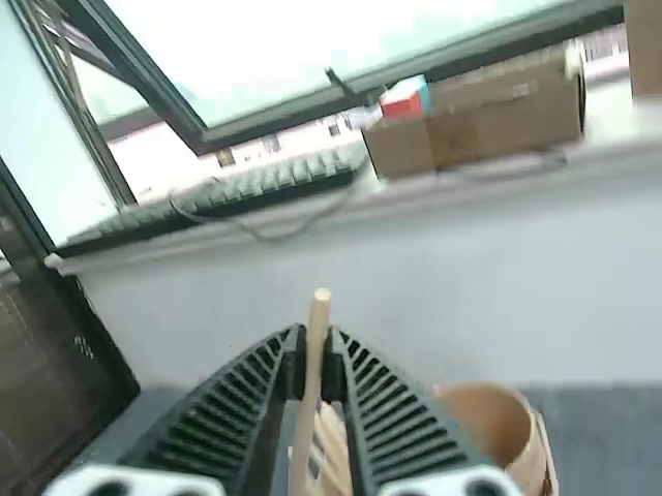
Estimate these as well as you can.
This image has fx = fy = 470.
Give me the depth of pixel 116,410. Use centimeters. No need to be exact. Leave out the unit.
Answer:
77
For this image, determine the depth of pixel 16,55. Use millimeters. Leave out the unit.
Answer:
706
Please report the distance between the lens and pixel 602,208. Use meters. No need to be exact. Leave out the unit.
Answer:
0.42
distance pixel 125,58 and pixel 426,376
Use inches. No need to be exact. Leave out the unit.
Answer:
29
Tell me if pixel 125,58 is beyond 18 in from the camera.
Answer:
yes
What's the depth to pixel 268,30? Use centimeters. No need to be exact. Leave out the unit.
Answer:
78
